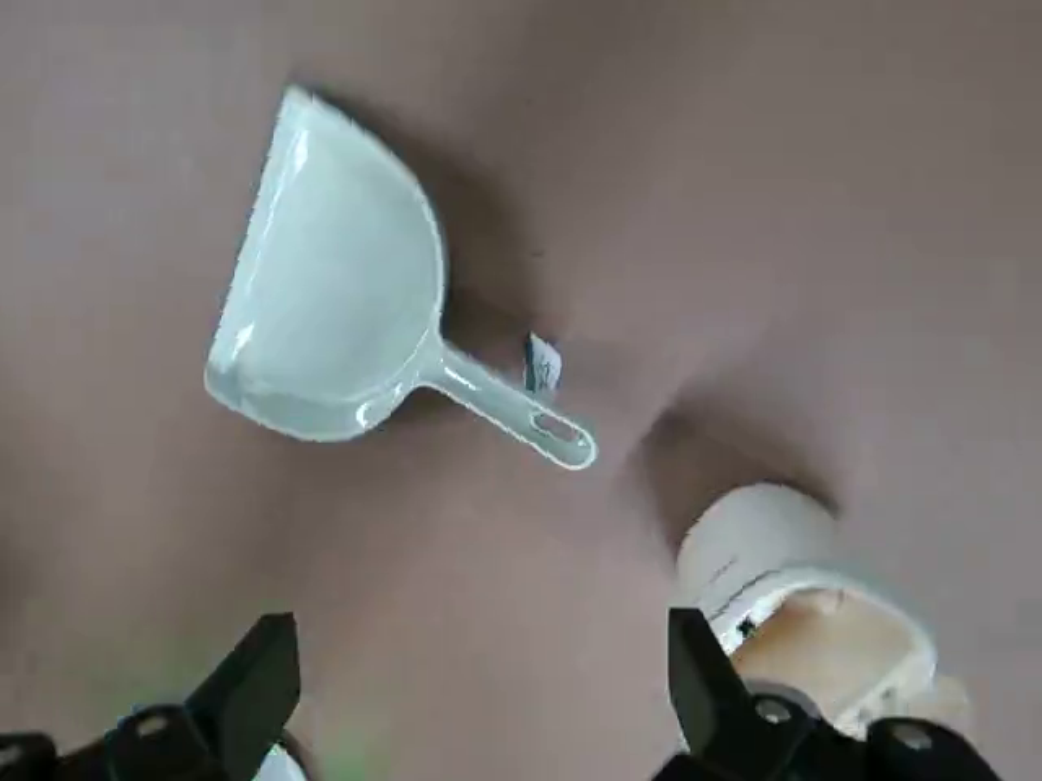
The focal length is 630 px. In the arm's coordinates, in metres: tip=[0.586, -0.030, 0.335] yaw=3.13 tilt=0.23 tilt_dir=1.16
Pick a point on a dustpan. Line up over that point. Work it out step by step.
Dustpan: at (332, 301)
Spot straight below the gripper: (552, 326)
Gap right in the image: about -0.165 m
Gap up in the image: about 0.017 m
Image right, in the arm's axes = (cos(yaw), sin(yaw)) = (cos(3.13), sin(3.13)) = (-1.000, 0.012)
Image up, in the arm's axes = (-sin(yaw), cos(yaw)) = (-0.012, -1.000)
Move = gap right * image right + gap up * image up = -0.165 * (-1.000, 0.012) + 0.017 * (-0.012, -1.000) = (0.165, -0.019) m
New position = tip + move = (0.586, -0.030) + (0.165, -0.019) = (0.751, -0.049) m
Distance to move = sqrt(0.165^2 + (-0.019)^2) = 0.166 m
Already lined up (within 0.02 m)? 0.166 >= 0.02, so no
